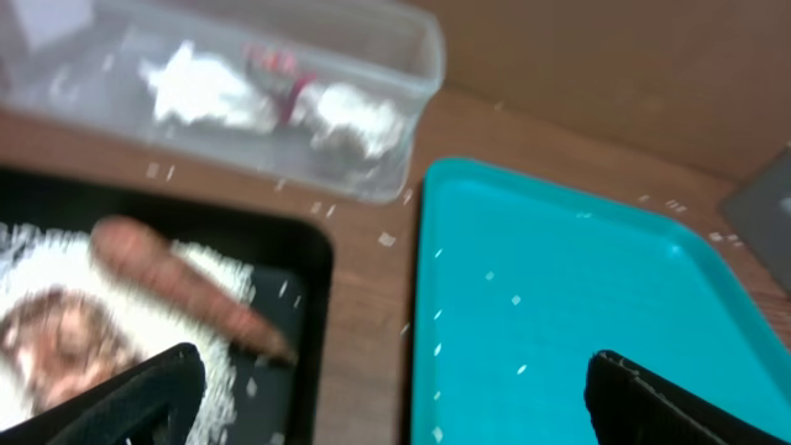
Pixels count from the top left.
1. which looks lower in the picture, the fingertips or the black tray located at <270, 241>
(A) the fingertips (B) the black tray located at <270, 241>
(A)
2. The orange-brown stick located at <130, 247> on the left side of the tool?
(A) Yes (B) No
(A)
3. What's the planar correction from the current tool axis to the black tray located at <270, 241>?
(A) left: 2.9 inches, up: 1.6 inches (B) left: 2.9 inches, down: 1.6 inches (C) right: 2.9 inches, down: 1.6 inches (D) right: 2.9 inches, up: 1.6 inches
(B)
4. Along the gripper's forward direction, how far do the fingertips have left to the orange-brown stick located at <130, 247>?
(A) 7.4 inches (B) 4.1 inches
(B)
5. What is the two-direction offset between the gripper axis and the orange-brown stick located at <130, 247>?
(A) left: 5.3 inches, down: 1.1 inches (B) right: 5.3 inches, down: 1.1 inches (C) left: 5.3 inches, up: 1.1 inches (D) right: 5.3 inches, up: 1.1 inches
(A)
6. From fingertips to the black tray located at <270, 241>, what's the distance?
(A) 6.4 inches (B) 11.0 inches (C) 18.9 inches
(A)
